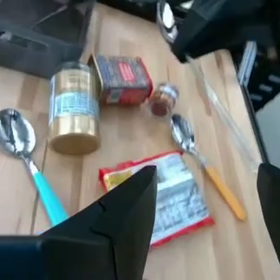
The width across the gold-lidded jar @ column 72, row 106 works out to 2 in.
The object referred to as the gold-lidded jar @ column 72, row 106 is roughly 5 in long.
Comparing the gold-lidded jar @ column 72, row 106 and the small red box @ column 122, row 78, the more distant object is the small red box.
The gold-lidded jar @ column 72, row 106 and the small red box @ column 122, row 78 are 4 in apart.
